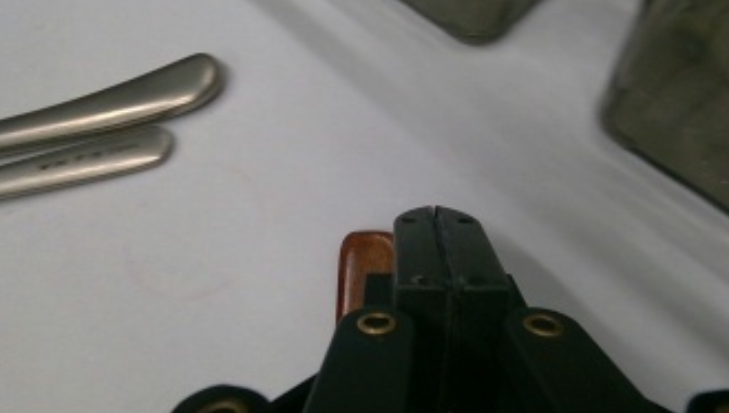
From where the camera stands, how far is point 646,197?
0.111 meters

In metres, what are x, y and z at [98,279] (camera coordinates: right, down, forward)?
(-0.071, 0.019, 0.130)

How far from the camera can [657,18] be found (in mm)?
89

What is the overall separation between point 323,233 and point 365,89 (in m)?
0.045

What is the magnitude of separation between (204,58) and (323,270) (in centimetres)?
7.7

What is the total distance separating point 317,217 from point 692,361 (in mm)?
90

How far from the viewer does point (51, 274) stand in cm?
13.3

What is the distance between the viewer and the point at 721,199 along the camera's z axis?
10.5 centimetres

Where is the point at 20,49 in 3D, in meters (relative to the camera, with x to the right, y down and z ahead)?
(-0.121, -0.055, 0.173)

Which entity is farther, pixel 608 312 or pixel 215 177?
pixel 215 177

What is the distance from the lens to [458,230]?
0.283 feet

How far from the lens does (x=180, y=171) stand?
0.458 feet

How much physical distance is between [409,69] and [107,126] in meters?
0.092

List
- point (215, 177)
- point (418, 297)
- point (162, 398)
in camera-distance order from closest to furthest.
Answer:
point (418, 297), point (162, 398), point (215, 177)

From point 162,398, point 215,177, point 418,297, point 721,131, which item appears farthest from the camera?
point 215,177

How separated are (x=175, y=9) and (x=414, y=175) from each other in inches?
4.18

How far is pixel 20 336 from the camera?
0.418 ft

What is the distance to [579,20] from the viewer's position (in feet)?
0.443

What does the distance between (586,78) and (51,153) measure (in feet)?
0.511

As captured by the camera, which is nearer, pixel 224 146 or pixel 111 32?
pixel 224 146

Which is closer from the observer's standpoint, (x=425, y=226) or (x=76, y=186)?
(x=425, y=226)

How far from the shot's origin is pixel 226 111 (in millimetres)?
145

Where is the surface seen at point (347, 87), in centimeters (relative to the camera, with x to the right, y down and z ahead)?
(-0.5, -3.5, 14.0)
